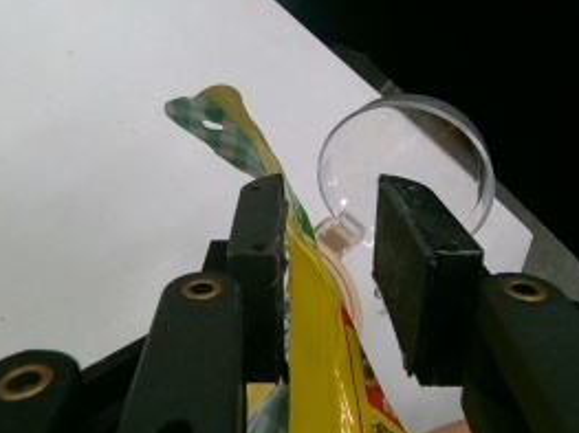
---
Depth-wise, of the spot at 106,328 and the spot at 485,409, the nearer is the spot at 485,409.
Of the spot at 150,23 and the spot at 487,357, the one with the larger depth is the spot at 150,23.
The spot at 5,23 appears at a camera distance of 33.3 cm.
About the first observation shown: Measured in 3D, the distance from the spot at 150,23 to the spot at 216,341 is 38.8 cm.
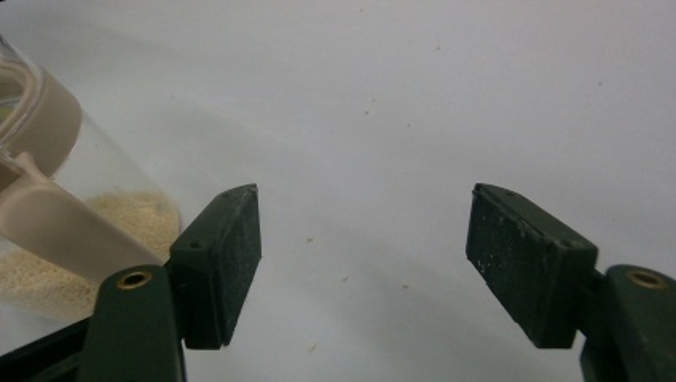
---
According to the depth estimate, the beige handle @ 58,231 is 9.6 cm from the camera.
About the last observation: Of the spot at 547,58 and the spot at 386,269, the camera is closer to the spot at 386,269.
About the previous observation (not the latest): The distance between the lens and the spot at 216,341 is 6.4 cm.
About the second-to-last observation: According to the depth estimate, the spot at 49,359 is 6.3 cm from the camera.
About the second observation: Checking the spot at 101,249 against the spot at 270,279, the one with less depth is the spot at 101,249.
